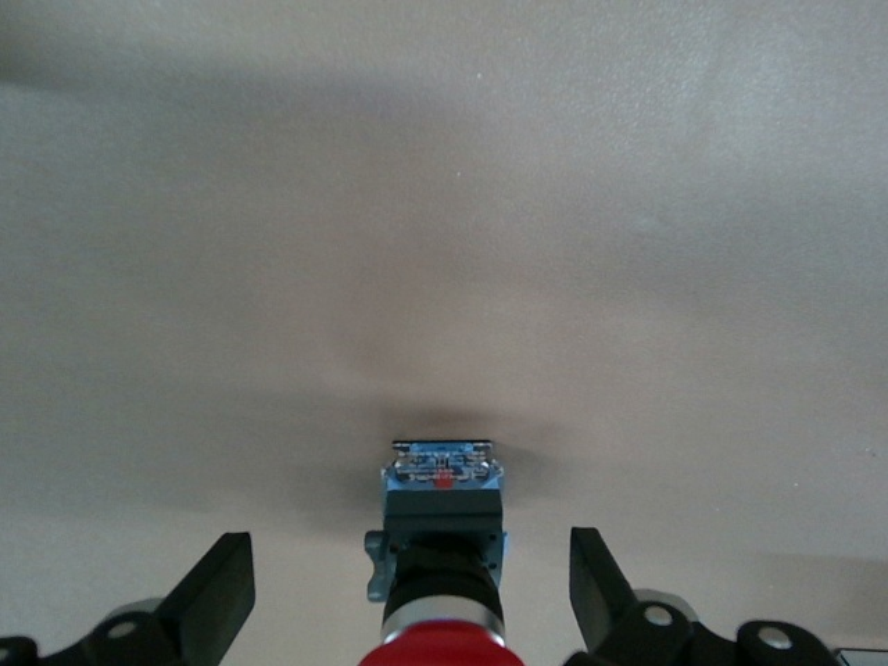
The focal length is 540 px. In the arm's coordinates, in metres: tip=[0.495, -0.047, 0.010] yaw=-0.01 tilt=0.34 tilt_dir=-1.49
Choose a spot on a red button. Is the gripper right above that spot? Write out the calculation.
Red button: pixel (440, 555)
Where the gripper would land: (415, 494)
Offset right in the image ≈ 0.008 m
Offset up in the image ≈ 0.018 m (measured in the arm's xy plane; from this camera angle, the point appears below the landing spot)
Image right, in the arm's axes = (cos(yaw), sin(yaw)) = (cos(-0.01), sin(-0.01)) = (1.000, -0.010)
Image up, in the arm's axes = (-sin(yaw), cos(yaw)) = (0.010, 1.000)
Move = offset right × image right + offset up × image up = 0.008 × (1.000, -0.010) + 0.018 × (0.010, 1.000) = (0.008, 0.018) m
New position = tip + move = (0.495, -0.047) + (0.008, 0.018) = (0.503, -0.029) m
Length of the move = √(0.008² + 0.018²) = 0.01970 m
Lined up (within 0.02 m)? 0.01970 < 0.02, so yes
